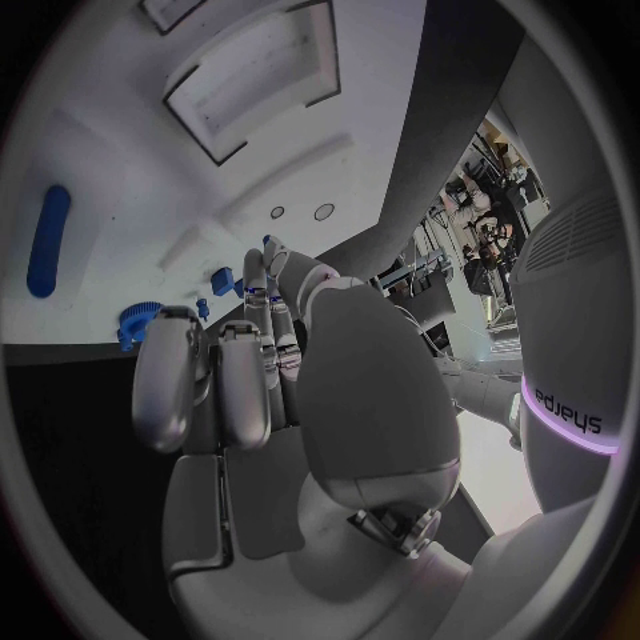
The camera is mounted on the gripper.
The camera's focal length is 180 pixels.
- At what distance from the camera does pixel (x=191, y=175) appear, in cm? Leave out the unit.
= 8
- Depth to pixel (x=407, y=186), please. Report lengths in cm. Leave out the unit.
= 20
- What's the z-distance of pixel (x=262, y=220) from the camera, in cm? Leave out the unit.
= 14
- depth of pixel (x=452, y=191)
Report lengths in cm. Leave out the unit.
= 202
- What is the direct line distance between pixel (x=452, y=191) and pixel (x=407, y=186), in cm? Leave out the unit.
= 306
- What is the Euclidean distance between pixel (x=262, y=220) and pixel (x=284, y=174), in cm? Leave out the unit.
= 4
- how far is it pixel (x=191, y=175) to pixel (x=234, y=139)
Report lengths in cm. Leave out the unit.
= 4
